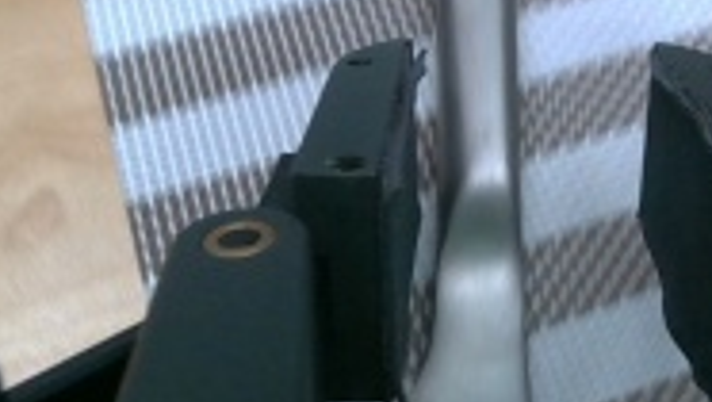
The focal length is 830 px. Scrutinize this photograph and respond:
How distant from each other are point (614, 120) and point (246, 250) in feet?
0.217

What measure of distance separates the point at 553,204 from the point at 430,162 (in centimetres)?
1.9

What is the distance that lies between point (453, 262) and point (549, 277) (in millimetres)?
17

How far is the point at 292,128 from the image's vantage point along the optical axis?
0.119m

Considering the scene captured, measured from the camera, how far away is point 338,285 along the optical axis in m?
0.079

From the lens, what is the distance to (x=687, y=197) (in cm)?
8.2

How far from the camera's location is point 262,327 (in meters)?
0.064

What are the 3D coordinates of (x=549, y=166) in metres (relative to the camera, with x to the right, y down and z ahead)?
(0.028, -0.005, 0.115)

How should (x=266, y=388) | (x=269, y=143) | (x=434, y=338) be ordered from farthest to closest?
(x=269, y=143)
(x=434, y=338)
(x=266, y=388)

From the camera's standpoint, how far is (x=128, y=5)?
126mm

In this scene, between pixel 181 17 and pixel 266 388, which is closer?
pixel 266 388

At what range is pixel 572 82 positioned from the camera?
0.390 ft

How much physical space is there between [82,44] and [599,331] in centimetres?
8.4

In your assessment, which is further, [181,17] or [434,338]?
[181,17]

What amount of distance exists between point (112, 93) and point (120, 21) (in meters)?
0.012

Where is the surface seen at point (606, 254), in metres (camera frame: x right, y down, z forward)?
(0.035, 0.007, 0.111)

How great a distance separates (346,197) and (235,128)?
0.048m

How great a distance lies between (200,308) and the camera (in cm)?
6.7

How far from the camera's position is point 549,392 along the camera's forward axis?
4.21 inches

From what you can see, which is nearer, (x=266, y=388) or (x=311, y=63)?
(x=266, y=388)

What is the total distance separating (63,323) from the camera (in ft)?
0.375

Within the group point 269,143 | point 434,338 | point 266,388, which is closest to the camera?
point 266,388

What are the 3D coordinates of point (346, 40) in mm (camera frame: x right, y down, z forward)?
(-1, -24, 123)
